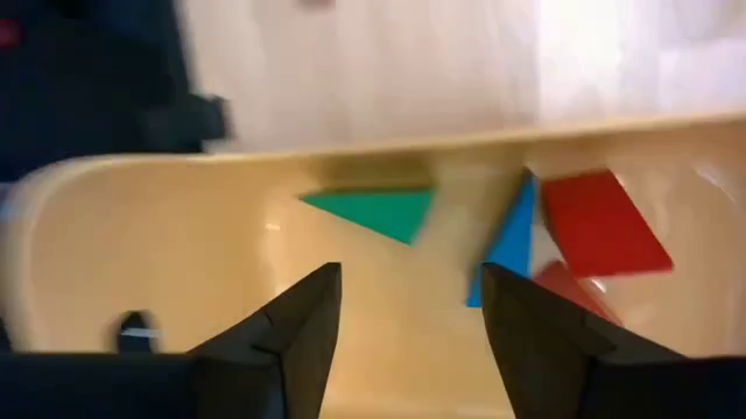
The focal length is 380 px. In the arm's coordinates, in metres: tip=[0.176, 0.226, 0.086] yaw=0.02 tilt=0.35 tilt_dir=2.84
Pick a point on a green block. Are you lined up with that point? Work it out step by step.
Green block: at (389, 211)
Where the gripper would land: (455, 207)
Error right in the picture ~ -0.027 m
Error up in the picture ~ 0.002 m
Picture right, in the arm's axes = (cos(yaw), sin(yaw)) = (cos(0.02), sin(0.02)) = (1.000, 0.020)
Picture up, in the arm's axes = (-sin(yaw), cos(yaw)) = (-0.020, 1.000)
Move = error right * picture right + error up * picture up = -0.027 * (1.000, 0.020) + 0.002 * (-0.020, 1.000) = (-0.027, 0.001) m
Target = tip + move = (0.176, 0.226) + (-0.027, 0.001) = (0.149, 0.227) m
Distance to move = sqrt((-0.027)**2 + 0.001**2) = 0.027 m
Lined up (within 0.02 m)? 0.027 >= 0.02, so no
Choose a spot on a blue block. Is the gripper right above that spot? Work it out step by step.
Blue block: at (508, 254)
Where the gripper would land: (455, 207)
Error right in the picture ~ 0.027 m
Error up in the picture ~ -0.017 m
Picture right, in the arm's axes = (cos(yaw), sin(yaw)) = (cos(0.02), sin(0.02)) = (1.000, 0.020)
Picture up, in the arm's axes = (-sin(yaw), cos(yaw)) = (-0.020, 1.000)
Move = error right * picture right + error up * picture up = 0.027 * (1.000, 0.020) + (-0.017) * (-0.020, 1.000) = (0.027, -0.016) m
Target = tip + move = (0.176, 0.226) + (0.027, -0.016) = (0.203, 0.210) m
Distance to move = sqrt(0.027**2 + (-0.016)**2) = 0.031 m
Lined up (within 0.02 m)? 0.031 >= 0.02, so no
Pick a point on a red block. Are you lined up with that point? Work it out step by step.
Red block: at (604, 238)
Where the gripper would land: (455, 207)
Error right in the picture ~ 0.058 m
Error up in the picture ~ 0.003 m
Picture right, in the arm's axes = (cos(yaw), sin(yaw)) = (cos(0.02), sin(0.02)) = (1.000, 0.020)
Picture up, in the arm's axes = (-sin(yaw), cos(yaw)) = (-0.020, 1.000)
Move = error right * picture right + error up * picture up = 0.058 * (1.000, 0.020) + 0.003 * (-0.020, 1.000) = (0.058, 0.004) m
Target = tip + move = (0.176, 0.226) + (0.058, 0.004) = (0.234, 0.230) m
Distance to move = sqrt(0.058**2 + 0.004**2) = 0.058 m
Lined up (within 0.02 m)? 0.058 >= 0.02, so no
